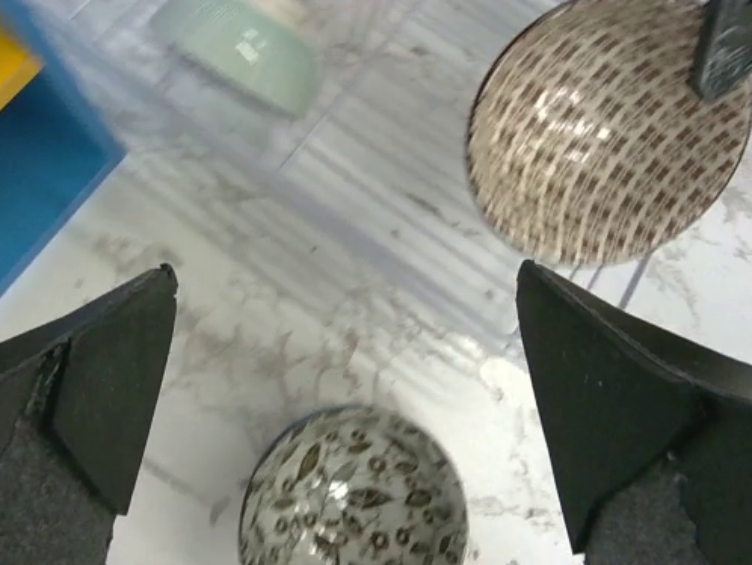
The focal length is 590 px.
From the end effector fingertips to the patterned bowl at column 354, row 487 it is 18.1 centimetres.
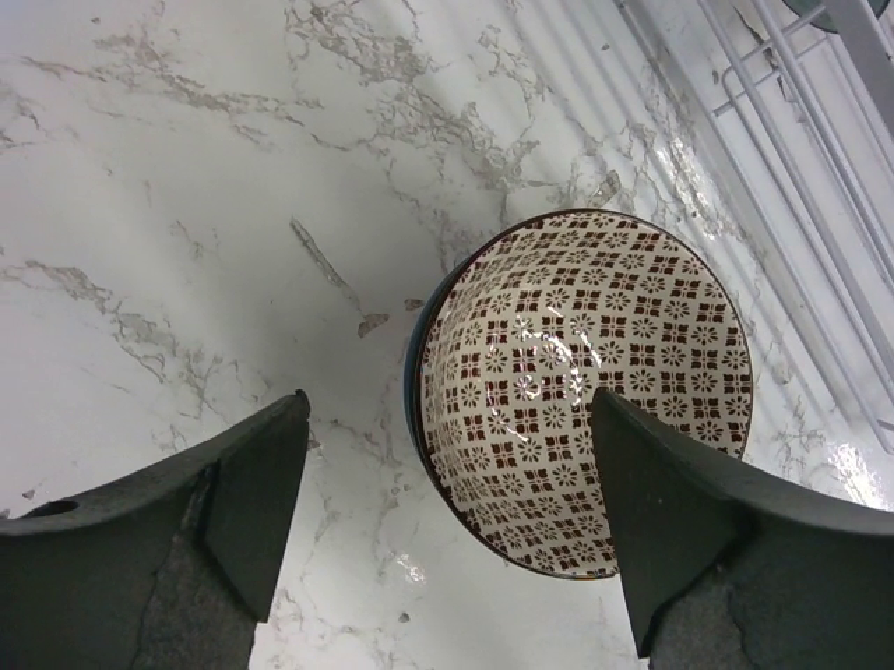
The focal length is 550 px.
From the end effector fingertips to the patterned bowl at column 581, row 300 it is 9.0 centimetres.
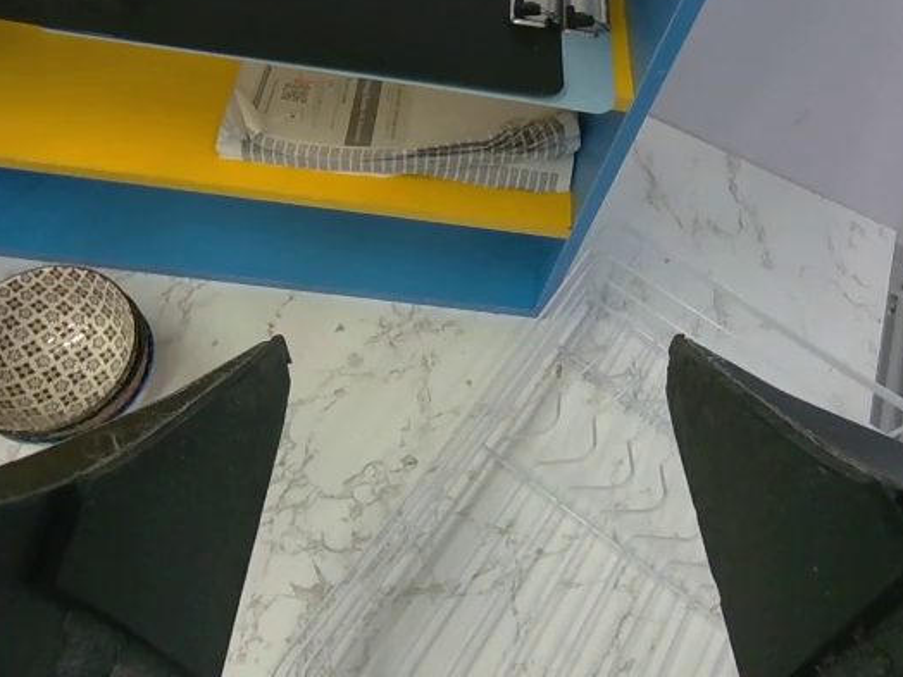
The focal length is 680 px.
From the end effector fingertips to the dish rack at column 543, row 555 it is 41.4 centimetres.
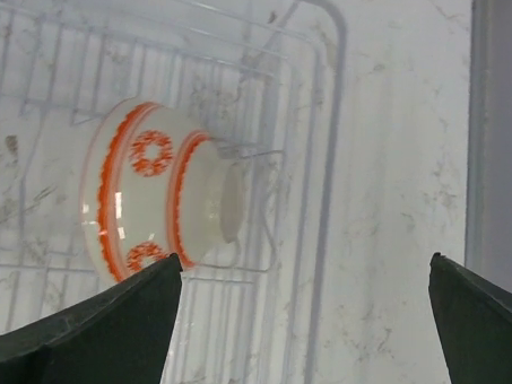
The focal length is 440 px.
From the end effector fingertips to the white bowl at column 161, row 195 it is 10.7 centimetres.
